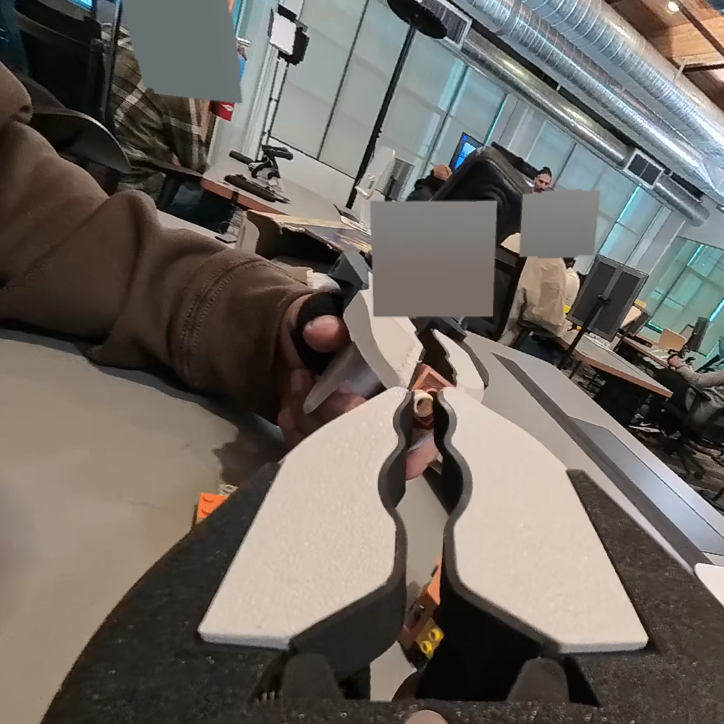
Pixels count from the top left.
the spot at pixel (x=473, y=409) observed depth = 11.1 centimeters
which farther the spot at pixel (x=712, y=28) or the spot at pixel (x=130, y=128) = The spot at pixel (x=712, y=28)
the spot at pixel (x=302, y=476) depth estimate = 9.2 centimeters
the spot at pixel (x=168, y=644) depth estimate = 6.2 centimeters
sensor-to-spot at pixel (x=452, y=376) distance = 18.5 centimeters
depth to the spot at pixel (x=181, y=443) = 26.9 centimeters
